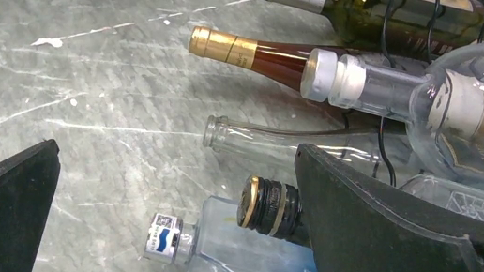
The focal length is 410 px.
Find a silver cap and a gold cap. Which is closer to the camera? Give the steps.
Silver cap: at (167, 224), depth ≈ 29.3 cm
Gold cap: at (214, 44), depth ≈ 38.6 cm
Depths: 29.3 < 38.6
Closer to the camera: silver cap
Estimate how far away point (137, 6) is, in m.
0.48
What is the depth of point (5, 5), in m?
0.47
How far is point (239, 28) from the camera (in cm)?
47.5
